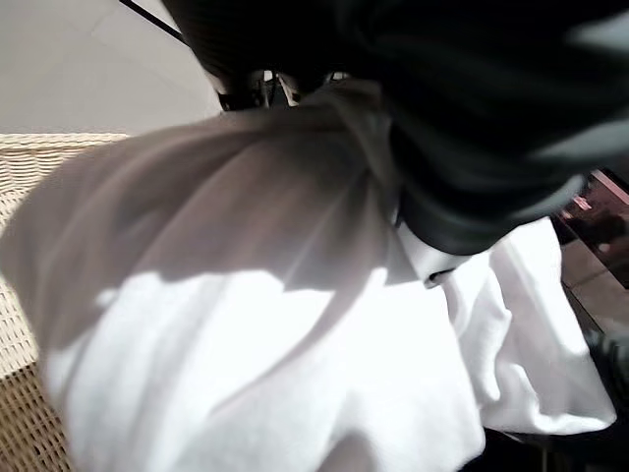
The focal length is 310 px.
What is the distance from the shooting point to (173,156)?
3.92 inches

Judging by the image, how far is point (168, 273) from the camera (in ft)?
0.283

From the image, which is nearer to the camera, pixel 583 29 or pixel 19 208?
pixel 583 29

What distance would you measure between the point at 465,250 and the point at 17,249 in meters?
0.145

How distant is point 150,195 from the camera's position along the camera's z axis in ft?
0.313

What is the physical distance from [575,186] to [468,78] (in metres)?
0.043

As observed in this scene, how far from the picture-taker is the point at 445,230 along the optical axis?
8.9 centimetres

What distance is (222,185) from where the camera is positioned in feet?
0.300

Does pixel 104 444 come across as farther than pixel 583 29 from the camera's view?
Yes

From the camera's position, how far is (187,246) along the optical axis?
88 mm

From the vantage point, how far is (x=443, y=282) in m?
0.118

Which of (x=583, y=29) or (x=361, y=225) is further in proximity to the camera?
(x=361, y=225)

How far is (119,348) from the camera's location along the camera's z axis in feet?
0.267

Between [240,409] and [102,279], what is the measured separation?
5.3 centimetres

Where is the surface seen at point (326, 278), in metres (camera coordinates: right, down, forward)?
(0.002, 0.007, 0.091)

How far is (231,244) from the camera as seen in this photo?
0.292ft

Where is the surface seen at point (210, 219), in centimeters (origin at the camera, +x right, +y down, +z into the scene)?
(-3.2, -1.0, 9.0)

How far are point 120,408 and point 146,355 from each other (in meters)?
0.014

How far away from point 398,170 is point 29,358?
1.123 ft

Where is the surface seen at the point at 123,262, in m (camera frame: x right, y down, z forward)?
(-0.057, 0.002, 0.088)

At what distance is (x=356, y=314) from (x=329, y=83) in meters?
0.079
